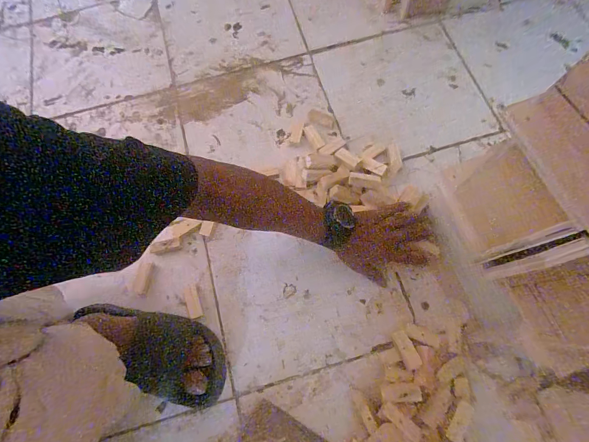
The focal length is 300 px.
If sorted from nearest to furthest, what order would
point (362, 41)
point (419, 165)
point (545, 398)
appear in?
1. point (545, 398)
2. point (419, 165)
3. point (362, 41)

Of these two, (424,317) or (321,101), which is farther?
(321,101)

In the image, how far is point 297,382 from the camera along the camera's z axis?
18.19 inches

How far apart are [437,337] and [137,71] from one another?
776 mm

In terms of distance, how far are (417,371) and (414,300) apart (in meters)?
0.104

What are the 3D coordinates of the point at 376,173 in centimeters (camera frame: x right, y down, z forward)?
(14.0, -8.1, 52.0)

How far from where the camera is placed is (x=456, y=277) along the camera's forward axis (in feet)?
1.570

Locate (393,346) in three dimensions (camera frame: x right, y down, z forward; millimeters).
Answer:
(149, 189, 456)

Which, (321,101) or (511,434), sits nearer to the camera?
(511,434)

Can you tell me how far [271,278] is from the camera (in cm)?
51.4

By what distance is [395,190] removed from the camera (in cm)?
53.6

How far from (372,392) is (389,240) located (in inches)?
9.01

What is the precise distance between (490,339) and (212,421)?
17.06 inches

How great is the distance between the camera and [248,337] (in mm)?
485

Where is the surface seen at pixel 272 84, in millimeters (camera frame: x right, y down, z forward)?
(-46, -284, 628)

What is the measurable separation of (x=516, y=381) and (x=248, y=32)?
0.809 m

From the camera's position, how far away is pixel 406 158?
56.9 centimetres

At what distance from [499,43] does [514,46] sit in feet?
0.097

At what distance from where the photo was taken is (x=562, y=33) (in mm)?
587

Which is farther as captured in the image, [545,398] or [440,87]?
[440,87]

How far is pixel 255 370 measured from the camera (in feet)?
1.537

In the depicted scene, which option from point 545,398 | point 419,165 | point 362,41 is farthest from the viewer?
point 362,41

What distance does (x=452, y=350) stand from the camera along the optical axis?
0.438 m
